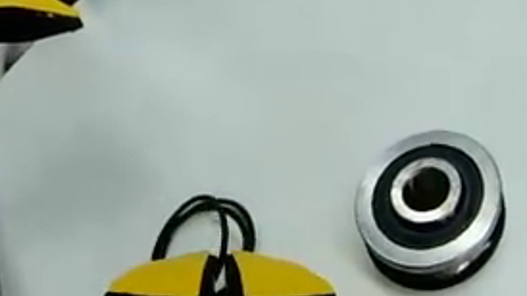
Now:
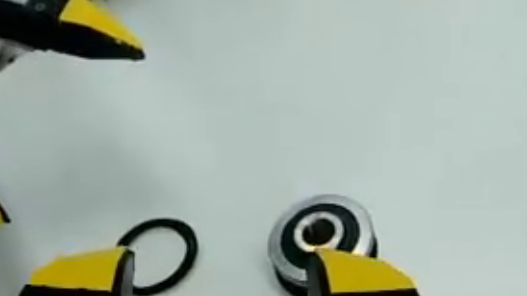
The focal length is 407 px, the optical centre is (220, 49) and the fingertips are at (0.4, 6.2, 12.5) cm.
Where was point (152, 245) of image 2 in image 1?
[197, 236]
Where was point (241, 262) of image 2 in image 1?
[317, 240]
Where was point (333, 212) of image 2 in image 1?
[442, 157]
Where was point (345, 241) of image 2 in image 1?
[465, 197]
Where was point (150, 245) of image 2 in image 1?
[195, 236]
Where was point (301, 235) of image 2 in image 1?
[400, 195]
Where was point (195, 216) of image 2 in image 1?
[242, 192]
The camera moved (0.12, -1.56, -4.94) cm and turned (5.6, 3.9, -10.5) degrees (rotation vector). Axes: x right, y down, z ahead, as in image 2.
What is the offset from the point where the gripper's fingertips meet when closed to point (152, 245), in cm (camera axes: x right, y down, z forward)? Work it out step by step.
Same point in image 1: (197, 236)
Lens distortion: too large to triangulate
Estimated depth ≈ 18.7 cm
Right of the camera ≈ -3.4 cm
Down from the camera ≈ 9.9 cm
Offset = (right, down, depth) − fingertips = (-3.4, 9.9, 18.7) − (0.4, 6.2, 12.5) = (-3.8, 3.7, 6.2) cm
If I closed now, would that point be between the fingertips? no
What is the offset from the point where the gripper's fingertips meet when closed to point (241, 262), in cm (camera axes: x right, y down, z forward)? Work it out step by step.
Same point in image 1: (317, 240)
Lens distortion: too large to triangulate
Estimated depth ≈ 16.3 cm
Right of the camera ≈ 0.9 cm
Down from the camera ≈ 9.5 cm
Offset = (right, down, depth) − fingertips = (0.9, 9.5, 16.3) − (0.4, 6.2, 12.5) = (0.5, 3.3, 3.8) cm
If I closed now, would that point be between the fingertips? no
